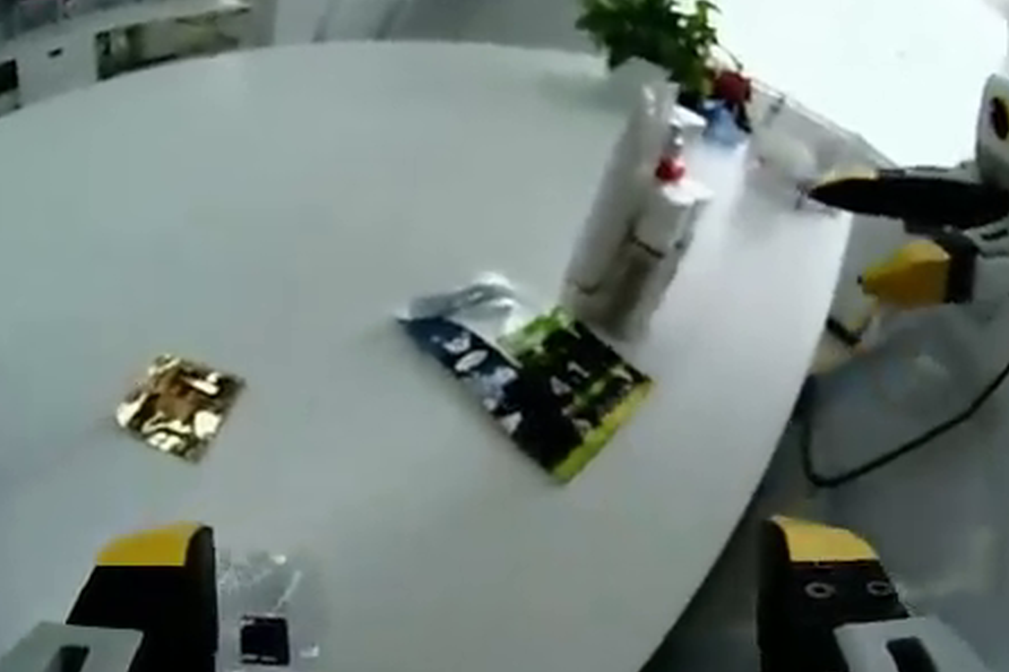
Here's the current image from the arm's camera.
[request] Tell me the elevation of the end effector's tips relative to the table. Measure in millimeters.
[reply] 104
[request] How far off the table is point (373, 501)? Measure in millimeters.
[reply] 0
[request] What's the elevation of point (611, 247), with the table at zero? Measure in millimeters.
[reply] 72
